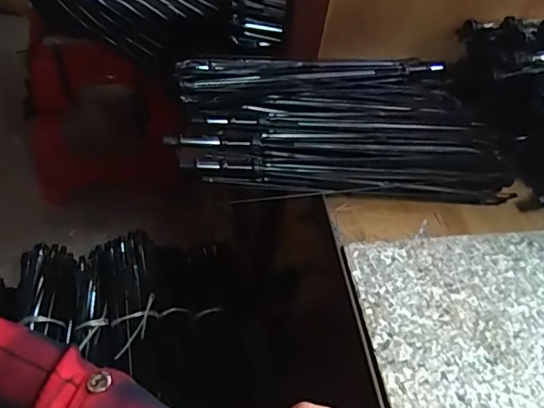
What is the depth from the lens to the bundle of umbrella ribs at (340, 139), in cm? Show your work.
Opposite edges: (169, 141), (505, 155)
Physical size across the line of sight ≈ 33.6 cm
Size in the image = √((505 − 169)² + (155 − 141)²) = 336 px
Focal length ≈ 510 px
Distance = focal length × physical size ÷ size in the image = 510 × 33.6 ÷ 336 = 51.0 cm
